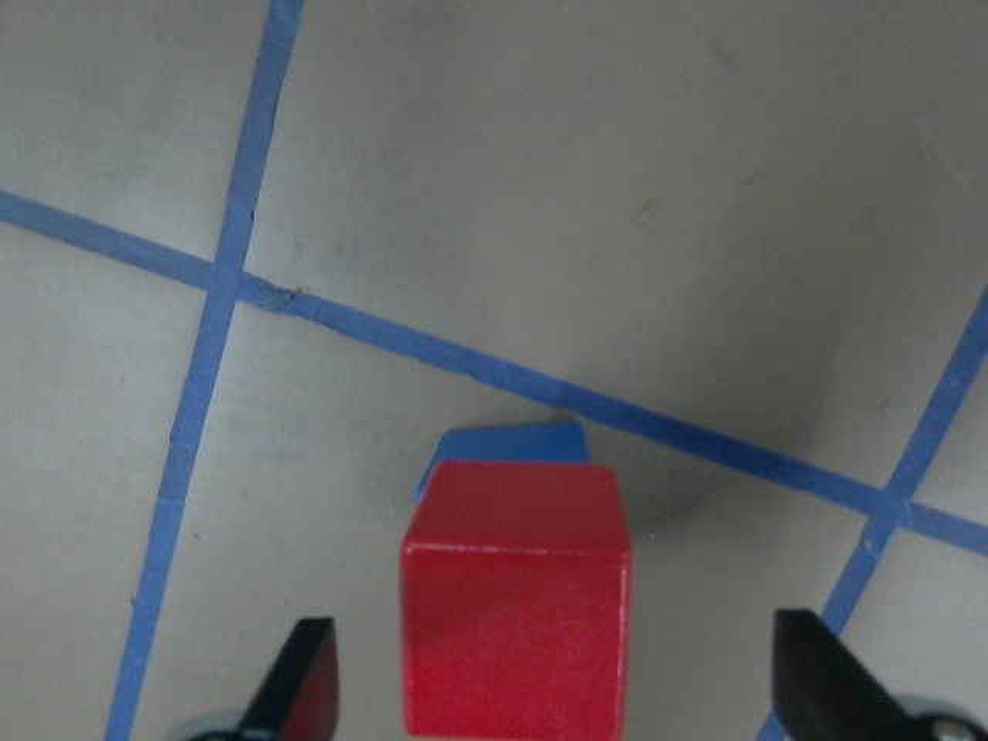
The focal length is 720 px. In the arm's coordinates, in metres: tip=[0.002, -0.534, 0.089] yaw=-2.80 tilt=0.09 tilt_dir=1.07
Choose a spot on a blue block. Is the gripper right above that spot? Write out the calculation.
Blue block: at (550, 440)
Where the gripper would land: (549, 628)
Gap right in the picture ≈ 0.001 m
Gap up in the picture ≈ 0.023 m
Picture right, in the arm's axes = (cos(yaw), sin(yaw)) = (cos(-2.80), sin(-2.80)) = (-0.942, -0.335)
Picture up, in the arm's axes = (-sin(yaw), cos(yaw)) = (0.335, -0.942)
Move = gap right · picture right + gap up · picture up = 0.001 · (-0.942, -0.335) + 0.023 · (0.335, -0.942) = (0.007, -0.022) m
New position = tip + move = (0.002, -0.534) + (0.007, -0.022) = (0.009, -0.556) m
Distance to move = √(0.007² + (-0.022)²) = 0.023 m
Lined up (within 0.02 m)? 0.023 ≥ 0.02, so no
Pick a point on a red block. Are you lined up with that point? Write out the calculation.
Red block: at (516, 548)
Where the gripper would land: (549, 628)
Gap right in the picture ≈ -0.007 m
Gap up in the picture ≈ 0.023 m
Picture right, in the arm's axes = (cos(yaw), sin(yaw)) = (cos(-2.80), sin(-2.80)) = (-0.942, -0.335)
Picture up, in the arm's axes = (-sin(yaw), cos(yaw)) = (0.335, -0.942)
Move = gap right · picture right + gap up · picture up = -0.007 · (-0.942, -0.335) + 0.023 · (0.335, -0.942) = (0.014, -0.019) m
New position = tip + move = (0.002, -0.534) + (0.014, -0.019) = (0.016, -0.553) m
Distance to move = √(0.014² + (-0.019)²) = 0.024 m
Lined up (within 0.02 m)? 0.024 ≥ 0.02, so no
